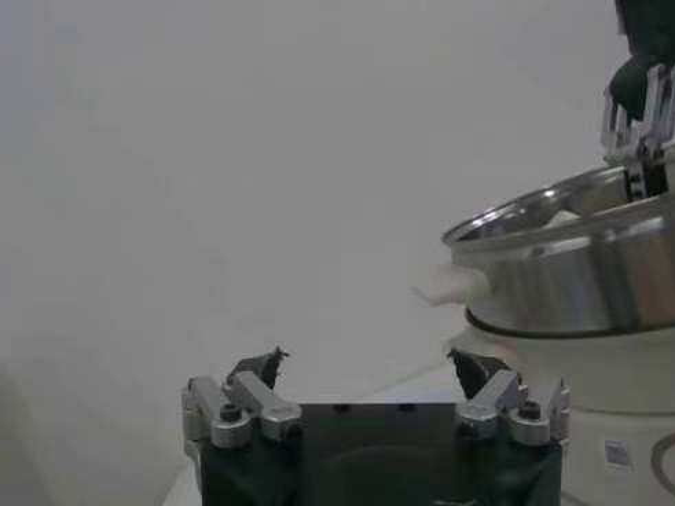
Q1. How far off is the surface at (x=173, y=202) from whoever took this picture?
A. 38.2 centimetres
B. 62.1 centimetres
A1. B

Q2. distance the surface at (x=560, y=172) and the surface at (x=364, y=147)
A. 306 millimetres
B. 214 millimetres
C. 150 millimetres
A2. A

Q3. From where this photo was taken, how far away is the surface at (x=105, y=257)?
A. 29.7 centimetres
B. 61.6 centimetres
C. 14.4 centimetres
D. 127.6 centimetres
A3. B

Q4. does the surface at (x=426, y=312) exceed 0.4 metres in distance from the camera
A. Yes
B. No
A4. A

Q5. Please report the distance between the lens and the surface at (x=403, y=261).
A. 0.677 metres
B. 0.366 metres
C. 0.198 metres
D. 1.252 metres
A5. A

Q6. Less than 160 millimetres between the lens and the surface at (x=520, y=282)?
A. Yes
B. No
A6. B

